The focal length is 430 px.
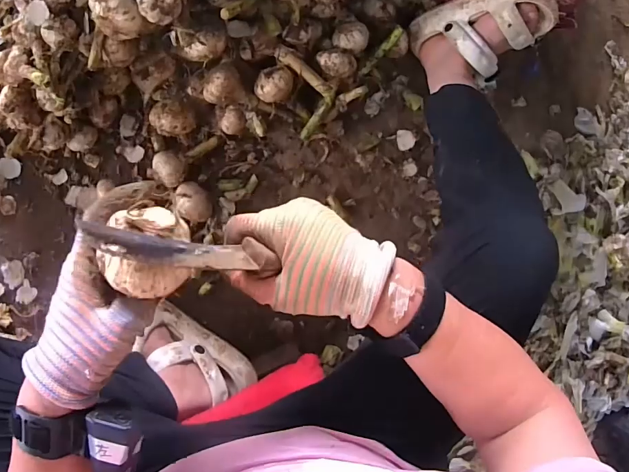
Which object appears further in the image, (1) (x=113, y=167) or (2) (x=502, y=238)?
(1) (x=113, y=167)

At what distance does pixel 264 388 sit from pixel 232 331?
164mm

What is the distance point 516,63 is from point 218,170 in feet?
1.938

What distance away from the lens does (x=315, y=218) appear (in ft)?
0.959

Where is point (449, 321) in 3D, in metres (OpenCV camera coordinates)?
(0.102, 0.064, 0.302)

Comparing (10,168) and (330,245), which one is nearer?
(330,245)

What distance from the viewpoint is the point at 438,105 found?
1.713 ft

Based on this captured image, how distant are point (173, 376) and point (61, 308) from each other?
1.080 feet

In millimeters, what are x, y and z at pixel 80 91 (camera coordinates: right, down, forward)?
(-310, -197, 485)

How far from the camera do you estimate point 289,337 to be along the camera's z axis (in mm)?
651

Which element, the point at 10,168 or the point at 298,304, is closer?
the point at 298,304

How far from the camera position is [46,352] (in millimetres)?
218

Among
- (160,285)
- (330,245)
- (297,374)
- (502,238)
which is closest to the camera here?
(160,285)

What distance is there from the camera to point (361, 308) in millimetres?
287

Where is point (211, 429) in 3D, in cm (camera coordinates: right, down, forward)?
(-10.3, 21.2, 41.8)

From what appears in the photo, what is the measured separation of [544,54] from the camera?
706mm

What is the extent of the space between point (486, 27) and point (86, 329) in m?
0.585

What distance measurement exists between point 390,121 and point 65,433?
59.6 centimetres

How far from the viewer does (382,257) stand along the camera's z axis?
0.297 meters

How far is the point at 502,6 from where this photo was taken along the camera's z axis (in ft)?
1.533

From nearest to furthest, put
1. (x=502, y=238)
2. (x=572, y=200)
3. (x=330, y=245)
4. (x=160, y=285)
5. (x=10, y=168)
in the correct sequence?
1. (x=160, y=285)
2. (x=330, y=245)
3. (x=502, y=238)
4. (x=10, y=168)
5. (x=572, y=200)

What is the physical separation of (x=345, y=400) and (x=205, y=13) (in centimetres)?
47.9

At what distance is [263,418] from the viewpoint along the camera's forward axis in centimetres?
42.4
